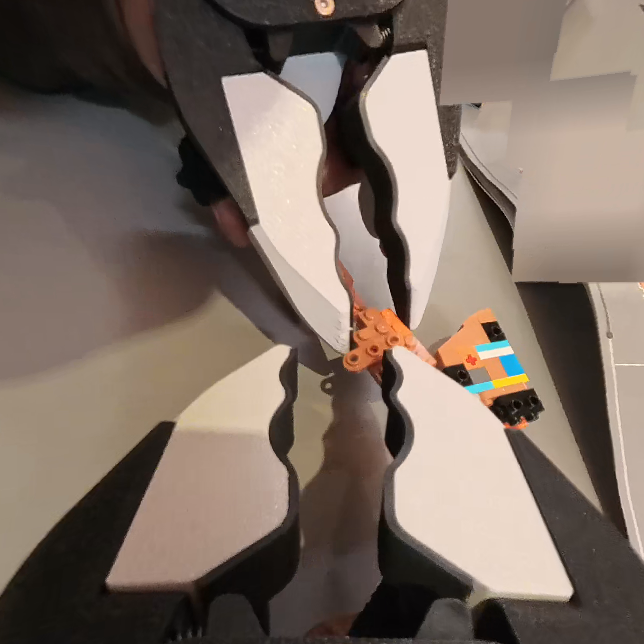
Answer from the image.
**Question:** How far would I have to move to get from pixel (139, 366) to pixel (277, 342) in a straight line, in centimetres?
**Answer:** They're about 5.8 cm apart.

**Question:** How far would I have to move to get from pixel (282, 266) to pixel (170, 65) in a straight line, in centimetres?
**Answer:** They're about 6.1 cm apart.

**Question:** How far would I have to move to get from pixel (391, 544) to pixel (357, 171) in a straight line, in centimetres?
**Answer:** They're about 16.1 cm apart.

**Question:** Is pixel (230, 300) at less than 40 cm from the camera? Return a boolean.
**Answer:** True

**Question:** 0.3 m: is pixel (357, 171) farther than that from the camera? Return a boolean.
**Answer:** False

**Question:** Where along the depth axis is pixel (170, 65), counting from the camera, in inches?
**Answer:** It's 5.1 in away.

